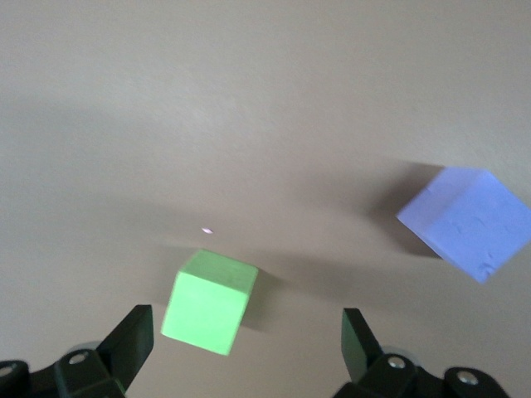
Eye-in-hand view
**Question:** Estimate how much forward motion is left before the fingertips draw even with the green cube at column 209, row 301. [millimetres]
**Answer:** 89 millimetres

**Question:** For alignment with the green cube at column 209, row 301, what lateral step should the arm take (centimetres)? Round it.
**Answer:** Left: 4 centimetres

